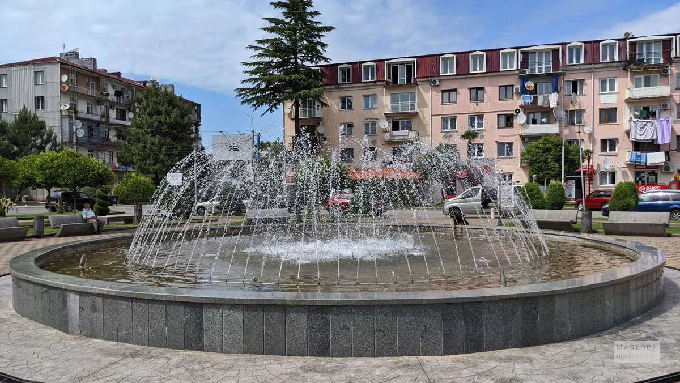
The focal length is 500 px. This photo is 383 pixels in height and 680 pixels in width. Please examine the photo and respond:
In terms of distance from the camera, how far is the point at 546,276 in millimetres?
7660

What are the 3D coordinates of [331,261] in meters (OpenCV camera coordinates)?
(-0.15, 1.30, 9.31)

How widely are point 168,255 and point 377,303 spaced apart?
6.96 metres

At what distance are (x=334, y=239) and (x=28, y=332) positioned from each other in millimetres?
8130

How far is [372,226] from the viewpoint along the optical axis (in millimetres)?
16828

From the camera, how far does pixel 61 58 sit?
184 feet

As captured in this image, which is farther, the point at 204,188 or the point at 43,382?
the point at 204,188

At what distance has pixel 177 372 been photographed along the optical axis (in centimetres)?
452

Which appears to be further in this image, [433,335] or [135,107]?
[135,107]

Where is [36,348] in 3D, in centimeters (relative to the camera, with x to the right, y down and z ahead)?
(-313, 162, 520)

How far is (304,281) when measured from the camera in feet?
23.9

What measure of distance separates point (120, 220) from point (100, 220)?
409 cm

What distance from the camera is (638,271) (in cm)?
616

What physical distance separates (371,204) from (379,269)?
17.1m

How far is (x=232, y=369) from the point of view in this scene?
15.1 feet

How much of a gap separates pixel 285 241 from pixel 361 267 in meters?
4.62

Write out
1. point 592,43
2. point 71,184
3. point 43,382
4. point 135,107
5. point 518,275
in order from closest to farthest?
1. point 43,382
2. point 518,275
3. point 71,184
4. point 592,43
5. point 135,107

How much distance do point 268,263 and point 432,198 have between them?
108ft

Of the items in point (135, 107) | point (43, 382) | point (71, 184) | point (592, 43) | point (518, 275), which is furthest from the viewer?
point (135, 107)

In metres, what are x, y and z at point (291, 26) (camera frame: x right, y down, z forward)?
(-3.60, -12.28, 37.41)

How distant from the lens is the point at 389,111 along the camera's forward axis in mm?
45531

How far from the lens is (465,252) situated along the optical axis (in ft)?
34.8

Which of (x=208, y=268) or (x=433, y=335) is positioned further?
(x=208, y=268)
